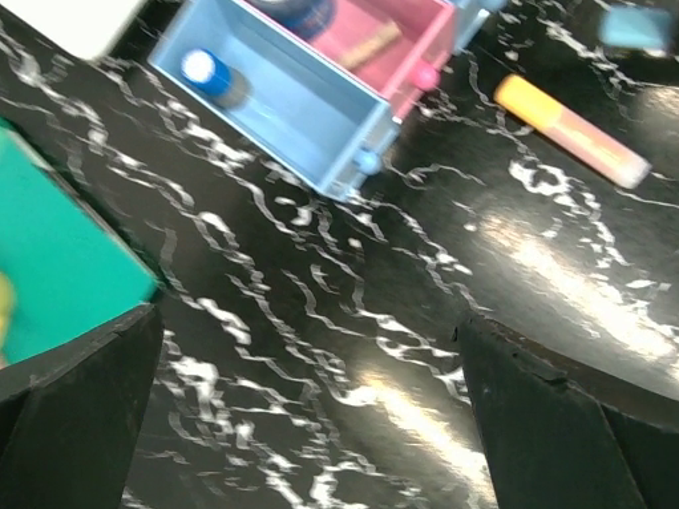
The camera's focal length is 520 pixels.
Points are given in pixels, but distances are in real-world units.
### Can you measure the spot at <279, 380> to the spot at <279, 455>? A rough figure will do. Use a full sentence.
A string stretched from the spot at <279, 380> to the spot at <279, 455> would measure 6 centimeters.

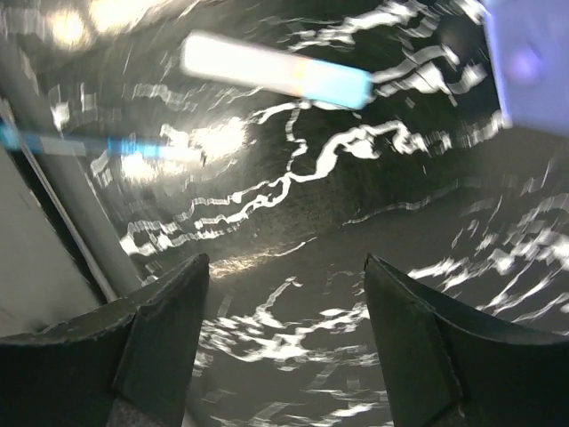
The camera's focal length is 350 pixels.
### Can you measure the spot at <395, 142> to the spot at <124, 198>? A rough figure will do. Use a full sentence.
A string stretched from the spot at <395, 142> to the spot at <124, 198> would measure 20 centimeters.

